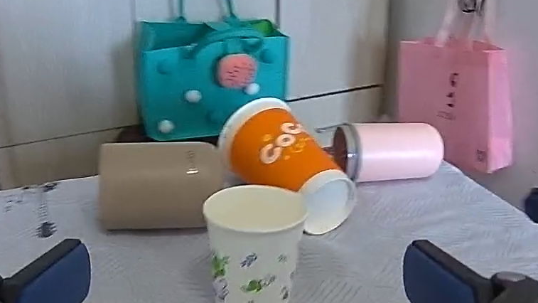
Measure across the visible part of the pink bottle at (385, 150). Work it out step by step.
Actual size ≈ 6.1 cm
Edge pixels: (385, 123), (387, 180)
Size in pixels = sqrt((387 - 385)^2 + (180 - 123)^2) = 57 px
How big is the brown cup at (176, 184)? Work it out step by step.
Actual size ≈ 10.5 cm
Edge pixels: (99, 186), (223, 184)
Size in pixels = sqrt((223 - 99)^2 + (186 - 184)^2) = 124 px
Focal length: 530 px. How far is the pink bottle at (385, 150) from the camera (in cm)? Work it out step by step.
Depth = focal length * actual size / size in pixels = 530 * 6.1 / 57 = 56.7 cm
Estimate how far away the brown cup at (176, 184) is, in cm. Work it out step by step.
Depth = focal length * actual size / size in pixels = 530 * 10.5 / 124 = 44.9 cm
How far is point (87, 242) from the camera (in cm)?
44.4
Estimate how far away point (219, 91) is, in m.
1.045
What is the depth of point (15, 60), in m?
1.045
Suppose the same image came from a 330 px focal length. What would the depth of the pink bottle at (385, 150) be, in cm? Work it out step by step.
Depth = focal length * actual size / size in pixels = 330 * 6.1 / 57 = 35.3 cm
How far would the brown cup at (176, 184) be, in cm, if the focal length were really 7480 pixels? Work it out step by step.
Depth = focal length * actual size / size in pixels = 7480 * 10.5 / 124 = 633.4 cm
